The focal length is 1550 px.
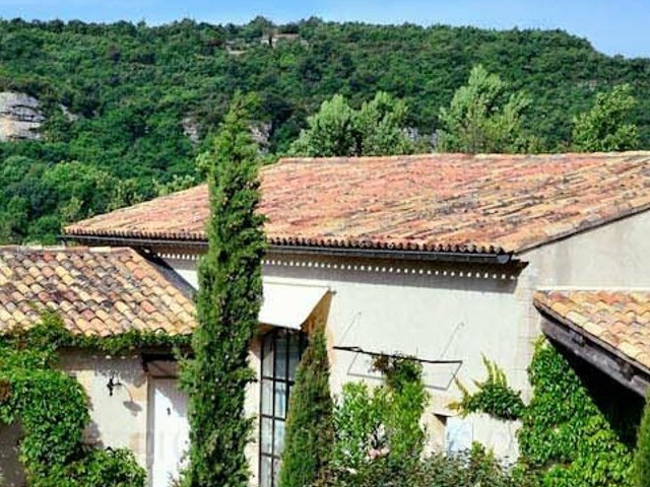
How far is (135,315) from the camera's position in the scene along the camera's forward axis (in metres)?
26.2

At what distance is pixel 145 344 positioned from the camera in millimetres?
25588

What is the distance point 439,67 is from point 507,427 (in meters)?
42.4

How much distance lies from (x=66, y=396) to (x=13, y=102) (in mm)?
36572

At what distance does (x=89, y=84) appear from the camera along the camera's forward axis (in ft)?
205

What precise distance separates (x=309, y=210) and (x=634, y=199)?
294 inches

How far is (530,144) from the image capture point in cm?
4831

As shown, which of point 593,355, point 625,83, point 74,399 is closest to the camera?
point 593,355

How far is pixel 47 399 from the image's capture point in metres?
24.2

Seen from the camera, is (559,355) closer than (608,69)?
Yes

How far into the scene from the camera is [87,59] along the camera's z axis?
214 feet

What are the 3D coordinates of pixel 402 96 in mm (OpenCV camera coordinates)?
(2971, -5613, 59319)

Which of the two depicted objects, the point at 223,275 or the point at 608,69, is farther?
the point at 608,69

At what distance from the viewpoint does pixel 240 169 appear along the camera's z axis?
633 inches

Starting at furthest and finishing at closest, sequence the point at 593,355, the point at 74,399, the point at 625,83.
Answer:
the point at 625,83
the point at 74,399
the point at 593,355

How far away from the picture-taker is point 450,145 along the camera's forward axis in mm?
50285

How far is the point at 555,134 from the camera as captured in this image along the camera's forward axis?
53.2 meters

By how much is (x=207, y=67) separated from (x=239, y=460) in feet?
161

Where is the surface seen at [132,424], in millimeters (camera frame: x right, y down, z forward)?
(-3153, 2970, 25555)

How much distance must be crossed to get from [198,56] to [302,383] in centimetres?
4439

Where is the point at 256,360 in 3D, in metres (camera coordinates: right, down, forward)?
(-1.21, 2.06, 27.39)

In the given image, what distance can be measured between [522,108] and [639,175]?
29175mm

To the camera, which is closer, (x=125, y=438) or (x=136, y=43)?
(x=125, y=438)
